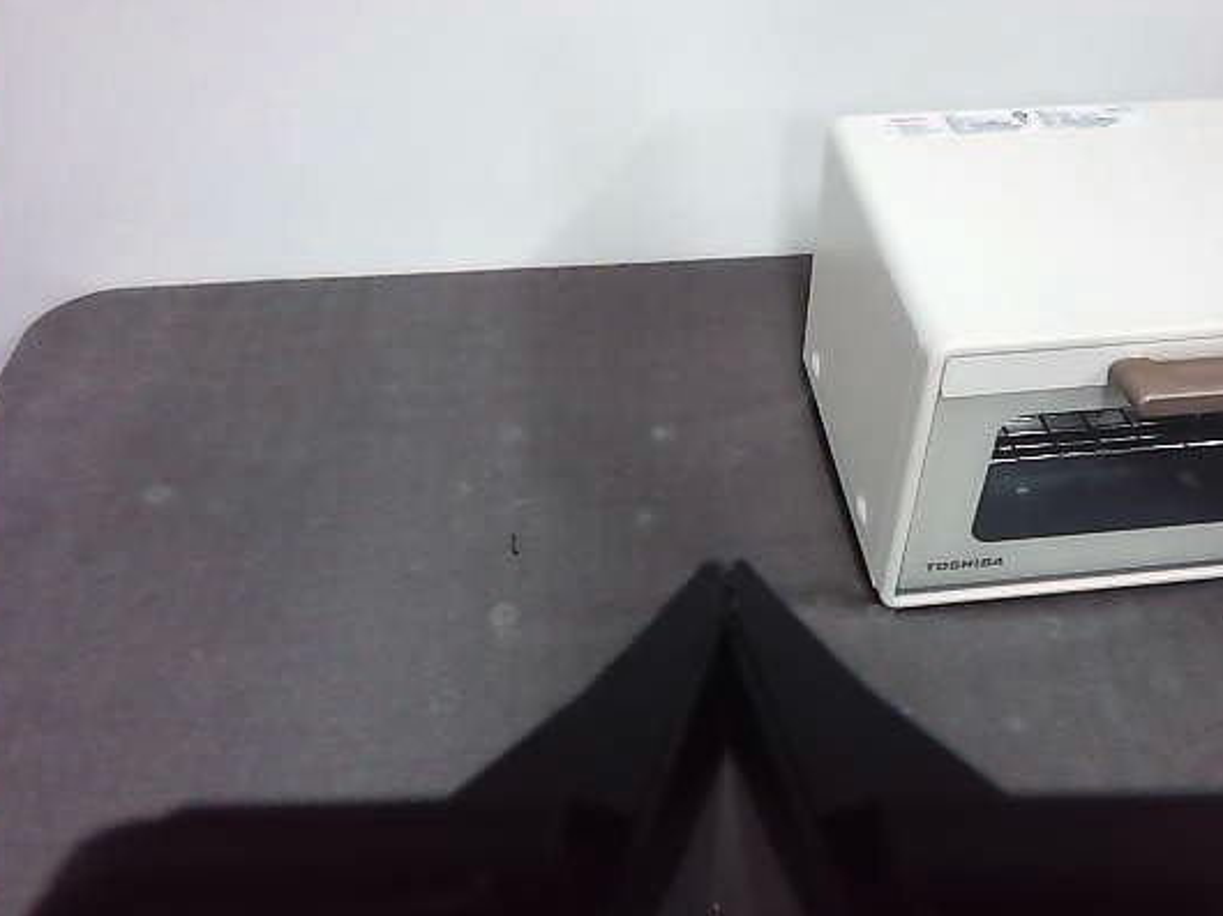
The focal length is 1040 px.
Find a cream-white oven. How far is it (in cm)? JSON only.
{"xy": [1124, 344], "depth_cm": 44.9}
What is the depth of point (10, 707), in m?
0.53
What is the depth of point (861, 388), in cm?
55.8
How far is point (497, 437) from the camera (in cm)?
69.0
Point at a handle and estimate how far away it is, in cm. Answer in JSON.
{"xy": [1164, 386], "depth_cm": 44.3}
